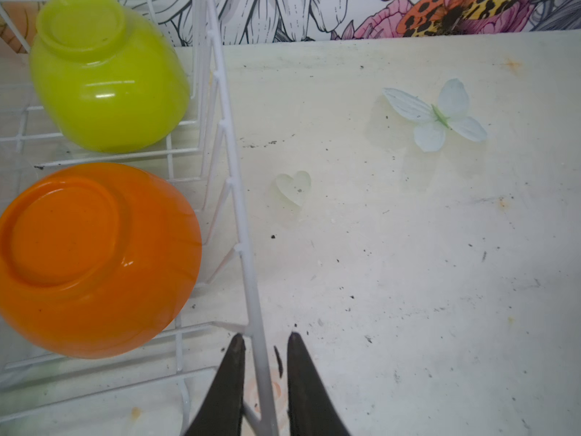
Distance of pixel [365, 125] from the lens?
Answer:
0.265 meters
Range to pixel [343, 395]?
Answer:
0.185 meters
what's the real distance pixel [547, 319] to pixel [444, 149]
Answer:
0.164 meters
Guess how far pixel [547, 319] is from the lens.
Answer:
0.234 meters
